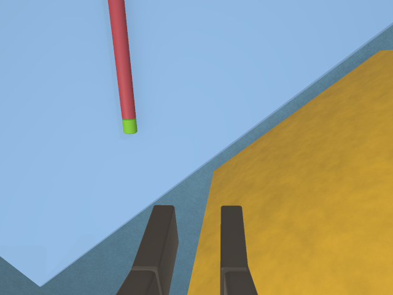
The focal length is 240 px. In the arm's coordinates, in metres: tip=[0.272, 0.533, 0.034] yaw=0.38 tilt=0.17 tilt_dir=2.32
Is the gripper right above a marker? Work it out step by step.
Marker: at (123, 64)
Where the gripper would land: (218, 142)
Error right in the image ~ -0.072 m
Error up in the image ~ 0.065 m
Image right, in the arm's axes = (cos(yaw), sin(yaw)) = (cos(0.38), sin(0.38)) = (0.929, 0.371)
Image up, in the arm's axes = (-sin(yaw), cos(yaw)) = (-0.371, 0.929)
Move = error right * image right + error up * image up = -0.072 * (0.929, 0.371) + 0.065 * (-0.371, 0.929) = (-0.091, 0.034) m
Goal = tip + move = (0.272, 0.533) + (-0.091, 0.034) = (0.181, 0.567) m
Length of the move = sqrt((-0.091)**2 + 0.034**2) = 0.097 m
Lined up (within 0.02 m)? 0.097 >= 0.02, so no
